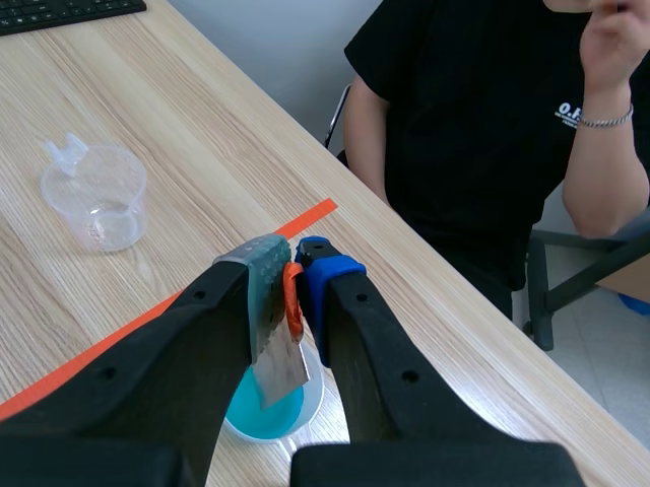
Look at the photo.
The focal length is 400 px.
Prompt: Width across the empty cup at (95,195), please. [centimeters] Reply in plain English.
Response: Around 9 cm, I'd say.

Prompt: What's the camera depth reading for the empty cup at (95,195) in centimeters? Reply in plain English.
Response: Depth: 46 cm.

